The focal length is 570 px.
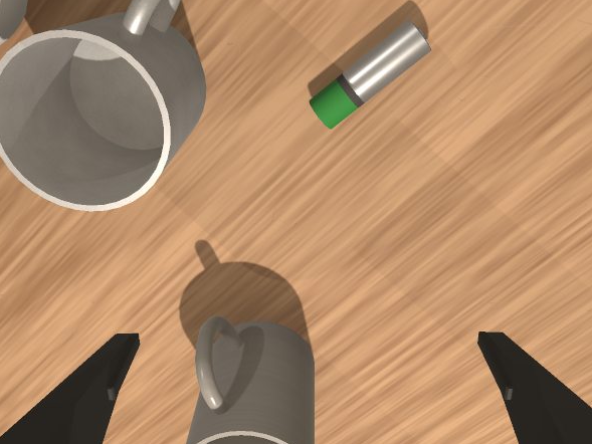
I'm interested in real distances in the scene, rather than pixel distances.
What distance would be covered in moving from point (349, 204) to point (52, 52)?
19.1 centimetres

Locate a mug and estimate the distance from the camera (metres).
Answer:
(99, 101), 0.336 metres

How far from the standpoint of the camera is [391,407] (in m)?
0.432

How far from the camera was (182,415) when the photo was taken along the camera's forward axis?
17.41 inches

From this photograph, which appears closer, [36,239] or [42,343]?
[36,239]

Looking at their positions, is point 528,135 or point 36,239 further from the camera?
point 36,239

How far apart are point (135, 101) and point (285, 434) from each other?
0.210m

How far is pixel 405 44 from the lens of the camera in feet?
0.989

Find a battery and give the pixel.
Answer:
(370, 74)

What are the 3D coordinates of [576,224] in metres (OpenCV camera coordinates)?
(0.178, 0.002, 0.364)

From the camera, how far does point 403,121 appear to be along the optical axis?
0.340 meters

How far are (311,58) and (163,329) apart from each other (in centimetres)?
21.7

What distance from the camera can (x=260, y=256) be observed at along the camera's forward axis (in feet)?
1.251

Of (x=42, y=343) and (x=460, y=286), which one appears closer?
(x=460, y=286)

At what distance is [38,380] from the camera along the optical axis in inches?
17.01

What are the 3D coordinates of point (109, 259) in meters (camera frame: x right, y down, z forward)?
(-0.127, 0.026, 0.386)

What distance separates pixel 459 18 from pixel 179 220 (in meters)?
0.209

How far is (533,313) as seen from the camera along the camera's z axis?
1.291ft

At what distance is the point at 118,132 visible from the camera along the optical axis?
34.4 centimetres
